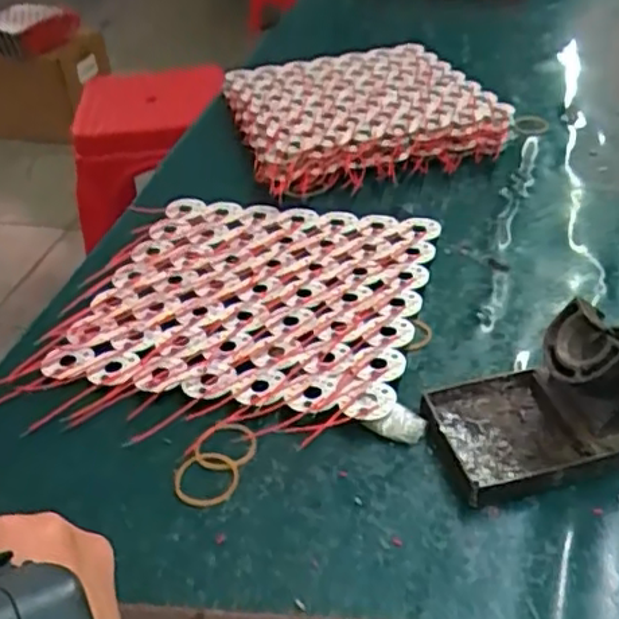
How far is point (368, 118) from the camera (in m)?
0.681
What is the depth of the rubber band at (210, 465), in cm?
38.3
